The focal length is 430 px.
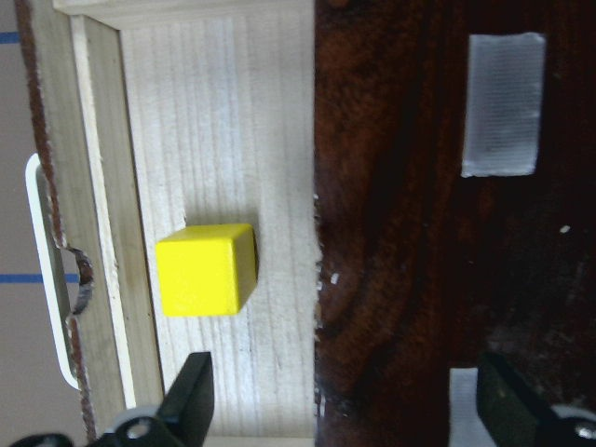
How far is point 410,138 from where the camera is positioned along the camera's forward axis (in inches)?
7.84

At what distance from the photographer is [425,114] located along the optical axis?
0.645 ft

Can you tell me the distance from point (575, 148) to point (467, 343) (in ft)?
0.34

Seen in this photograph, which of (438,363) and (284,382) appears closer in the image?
(438,363)

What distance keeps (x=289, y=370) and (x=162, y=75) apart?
0.729ft

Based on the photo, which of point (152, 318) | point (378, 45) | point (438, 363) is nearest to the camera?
point (378, 45)

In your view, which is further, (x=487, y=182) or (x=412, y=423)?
(x=412, y=423)

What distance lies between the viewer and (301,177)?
286mm

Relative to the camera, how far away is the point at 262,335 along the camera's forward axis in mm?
312

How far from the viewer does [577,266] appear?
0.21 metres

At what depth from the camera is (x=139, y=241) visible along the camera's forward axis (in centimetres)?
30.0

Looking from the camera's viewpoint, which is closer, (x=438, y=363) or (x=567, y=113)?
(x=567, y=113)

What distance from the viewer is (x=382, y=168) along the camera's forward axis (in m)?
0.20

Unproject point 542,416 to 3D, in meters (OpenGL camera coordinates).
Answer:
(0.062, -0.049, -0.110)

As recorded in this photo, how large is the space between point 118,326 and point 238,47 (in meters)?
0.20

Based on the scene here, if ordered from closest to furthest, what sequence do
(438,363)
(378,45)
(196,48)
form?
(378,45) → (438,363) → (196,48)

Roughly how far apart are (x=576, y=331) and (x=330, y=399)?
0.13 metres

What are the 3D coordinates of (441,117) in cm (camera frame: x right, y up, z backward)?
(6.4, 4.9, -19.6)

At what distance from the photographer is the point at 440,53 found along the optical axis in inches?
7.52

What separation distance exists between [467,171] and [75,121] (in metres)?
0.21

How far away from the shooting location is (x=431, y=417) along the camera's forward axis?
0.22 metres

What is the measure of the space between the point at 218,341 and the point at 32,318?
25.7 cm

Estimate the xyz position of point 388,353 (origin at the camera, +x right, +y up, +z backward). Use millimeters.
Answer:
(45, -65, -219)
